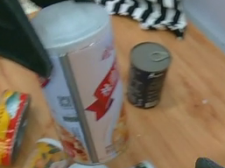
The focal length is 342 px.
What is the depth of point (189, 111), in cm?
67.3
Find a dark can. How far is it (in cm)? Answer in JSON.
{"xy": [148, 74], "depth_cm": 59.0}
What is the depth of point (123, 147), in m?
0.307
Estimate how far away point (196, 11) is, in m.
0.854
